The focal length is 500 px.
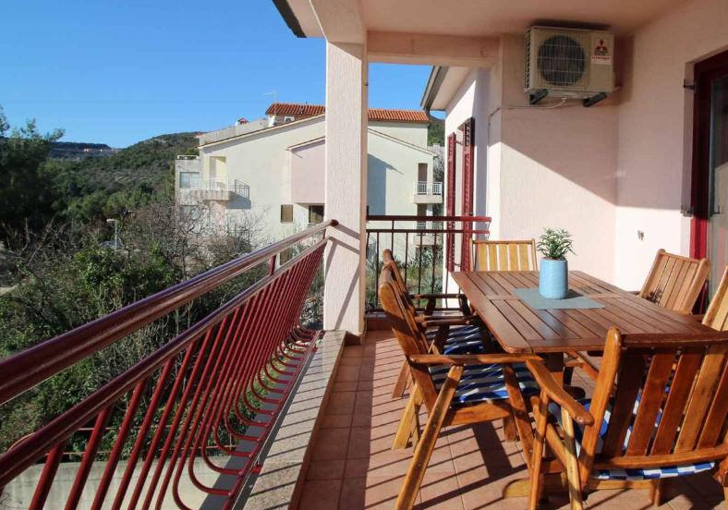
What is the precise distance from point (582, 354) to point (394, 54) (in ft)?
9.11

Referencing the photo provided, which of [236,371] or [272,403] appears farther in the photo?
[272,403]

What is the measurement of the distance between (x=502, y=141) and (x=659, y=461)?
317cm

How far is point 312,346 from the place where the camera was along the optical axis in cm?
347

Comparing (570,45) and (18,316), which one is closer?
(570,45)

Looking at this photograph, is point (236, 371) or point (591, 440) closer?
point (591, 440)

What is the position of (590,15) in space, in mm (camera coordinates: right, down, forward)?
(1673, -1767, 3646)

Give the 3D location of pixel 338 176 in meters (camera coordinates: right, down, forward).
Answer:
(-0.19, -0.59, 3.78)

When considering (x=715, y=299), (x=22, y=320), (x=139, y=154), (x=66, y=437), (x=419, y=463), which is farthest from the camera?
(x=139, y=154)

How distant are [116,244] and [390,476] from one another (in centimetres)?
1413

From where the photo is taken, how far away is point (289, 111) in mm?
27979

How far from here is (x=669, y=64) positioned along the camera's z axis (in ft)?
11.3

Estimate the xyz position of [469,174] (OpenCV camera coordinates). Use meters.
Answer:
(1.19, -0.91, 5.60)

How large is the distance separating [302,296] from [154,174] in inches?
1206

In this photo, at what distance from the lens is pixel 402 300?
2101 millimetres

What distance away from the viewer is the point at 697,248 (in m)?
3.22

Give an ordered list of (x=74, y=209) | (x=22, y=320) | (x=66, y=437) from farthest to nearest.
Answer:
(x=74, y=209) > (x=22, y=320) > (x=66, y=437)

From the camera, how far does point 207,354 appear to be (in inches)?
61.6

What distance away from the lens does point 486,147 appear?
477cm

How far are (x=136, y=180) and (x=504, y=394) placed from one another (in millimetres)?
31385

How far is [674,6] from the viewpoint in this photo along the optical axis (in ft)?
11.1

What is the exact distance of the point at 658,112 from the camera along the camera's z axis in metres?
3.56

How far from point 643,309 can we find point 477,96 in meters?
3.61
